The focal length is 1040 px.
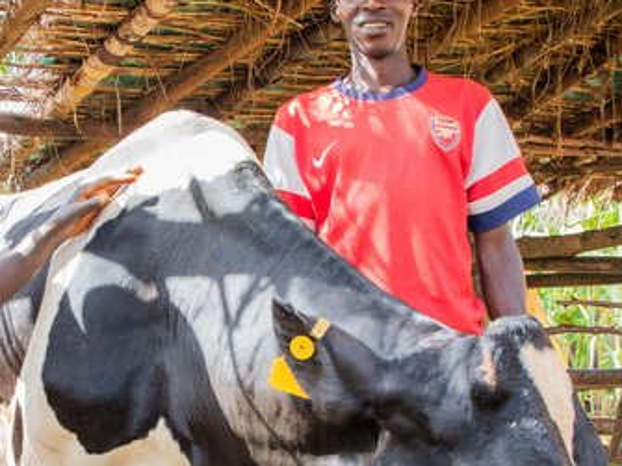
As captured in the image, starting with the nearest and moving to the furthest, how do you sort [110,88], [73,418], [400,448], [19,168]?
[400,448]
[73,418]
[110,88]
[19,168]

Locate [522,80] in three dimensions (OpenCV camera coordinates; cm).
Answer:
(103, -74, 543)

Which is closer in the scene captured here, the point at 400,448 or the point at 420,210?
the point at 400,448

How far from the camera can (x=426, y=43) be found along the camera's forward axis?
479 centimetres

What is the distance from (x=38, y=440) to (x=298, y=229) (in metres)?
0.88

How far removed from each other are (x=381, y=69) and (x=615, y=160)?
2982 mm

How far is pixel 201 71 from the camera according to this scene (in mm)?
4729

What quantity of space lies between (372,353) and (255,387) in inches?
13.0

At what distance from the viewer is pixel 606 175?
21.6 ft

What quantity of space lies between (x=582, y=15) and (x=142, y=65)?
6.22ft

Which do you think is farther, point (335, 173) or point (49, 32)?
point (49, 32)

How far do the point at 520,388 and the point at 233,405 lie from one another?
27.2 inches

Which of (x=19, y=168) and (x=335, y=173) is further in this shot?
(x=19, y=168)

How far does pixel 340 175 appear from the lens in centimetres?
295

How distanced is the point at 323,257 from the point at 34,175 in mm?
3966

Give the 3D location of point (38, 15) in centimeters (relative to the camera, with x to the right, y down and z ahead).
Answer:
(-98, -77, 375)

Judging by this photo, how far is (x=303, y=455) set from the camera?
2272 millimetres

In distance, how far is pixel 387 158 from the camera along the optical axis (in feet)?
9.47

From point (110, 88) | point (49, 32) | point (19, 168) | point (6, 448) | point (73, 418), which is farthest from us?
point (19, 168)

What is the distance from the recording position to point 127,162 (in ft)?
10.2

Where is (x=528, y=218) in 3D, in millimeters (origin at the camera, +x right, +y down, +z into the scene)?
(2146, -124, 10819)

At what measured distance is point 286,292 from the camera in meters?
2.39

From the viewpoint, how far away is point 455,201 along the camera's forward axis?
2921mm
